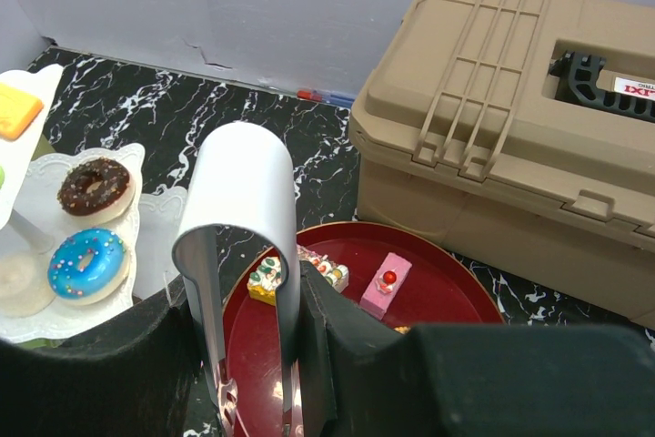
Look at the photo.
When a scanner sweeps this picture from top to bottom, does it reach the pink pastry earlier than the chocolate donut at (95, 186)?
No
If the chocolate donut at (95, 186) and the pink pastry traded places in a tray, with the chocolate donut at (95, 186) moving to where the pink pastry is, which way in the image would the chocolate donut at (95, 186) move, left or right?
Right
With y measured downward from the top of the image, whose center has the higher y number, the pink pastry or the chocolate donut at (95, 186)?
The pink pastry
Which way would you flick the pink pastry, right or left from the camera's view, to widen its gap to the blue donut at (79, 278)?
Right
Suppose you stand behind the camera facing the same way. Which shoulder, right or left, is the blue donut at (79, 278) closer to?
Left
